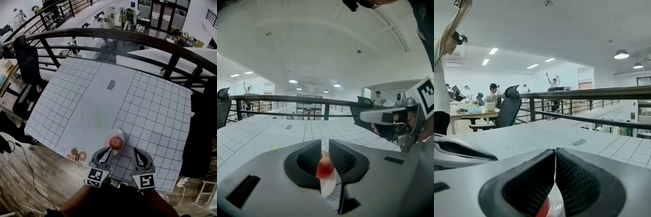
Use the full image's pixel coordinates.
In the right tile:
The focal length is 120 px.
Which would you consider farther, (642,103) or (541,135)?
(642,103)

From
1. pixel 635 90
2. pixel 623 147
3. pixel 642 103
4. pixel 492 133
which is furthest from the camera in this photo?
pixel 642 103

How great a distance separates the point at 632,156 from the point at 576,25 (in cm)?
426.2

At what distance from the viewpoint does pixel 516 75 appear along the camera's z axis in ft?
17.43

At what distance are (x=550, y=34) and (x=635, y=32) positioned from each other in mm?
3256

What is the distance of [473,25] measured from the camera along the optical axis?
84.69 inches

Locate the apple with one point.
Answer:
(543, 213)

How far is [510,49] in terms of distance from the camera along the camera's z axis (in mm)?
2770

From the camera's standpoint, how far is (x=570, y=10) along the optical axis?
2.68m

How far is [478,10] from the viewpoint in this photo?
2058 millimetres

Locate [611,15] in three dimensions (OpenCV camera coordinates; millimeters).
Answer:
(2043, -2758, 2567)

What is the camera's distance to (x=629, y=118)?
617.6cm

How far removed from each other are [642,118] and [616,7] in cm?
648.3

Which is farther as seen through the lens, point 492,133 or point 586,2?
point 586,2

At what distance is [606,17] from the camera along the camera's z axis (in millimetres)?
2682

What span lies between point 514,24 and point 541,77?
287.9 centimetres

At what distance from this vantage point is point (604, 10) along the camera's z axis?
7.931 feet

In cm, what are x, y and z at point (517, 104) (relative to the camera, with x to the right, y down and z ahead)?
(-29.2, -4.2, 138.1)
